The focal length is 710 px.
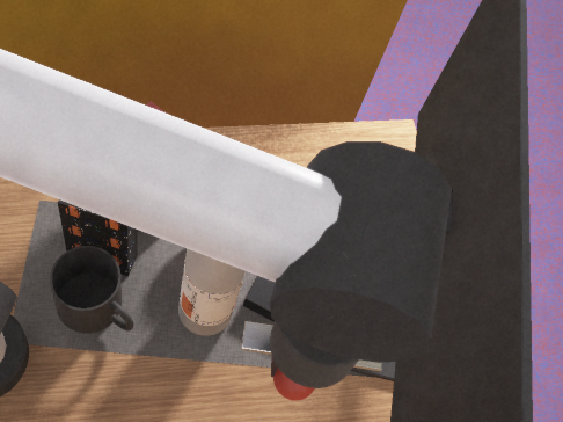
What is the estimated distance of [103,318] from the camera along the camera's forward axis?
933 millimetres

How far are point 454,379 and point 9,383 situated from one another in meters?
0.541

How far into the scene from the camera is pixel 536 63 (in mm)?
2663

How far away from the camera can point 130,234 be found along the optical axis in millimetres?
916

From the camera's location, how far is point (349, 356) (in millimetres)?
445

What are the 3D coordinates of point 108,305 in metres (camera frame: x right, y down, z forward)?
(-0.222, 0.122, 0.909)

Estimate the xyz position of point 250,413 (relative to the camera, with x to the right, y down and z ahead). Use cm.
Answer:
(-4.1, 26.5, 95.1)

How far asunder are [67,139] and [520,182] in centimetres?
42.2

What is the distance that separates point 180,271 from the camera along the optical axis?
1028 mm

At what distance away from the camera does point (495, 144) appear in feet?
2.409

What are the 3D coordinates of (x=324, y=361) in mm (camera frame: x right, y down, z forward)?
(30, 106, 517)

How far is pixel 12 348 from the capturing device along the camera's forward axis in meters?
0.898

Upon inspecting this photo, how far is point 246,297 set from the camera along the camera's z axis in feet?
3.273

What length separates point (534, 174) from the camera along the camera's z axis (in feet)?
7.901

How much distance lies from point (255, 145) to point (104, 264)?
1.086ft

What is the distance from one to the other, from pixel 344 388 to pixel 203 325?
212mm
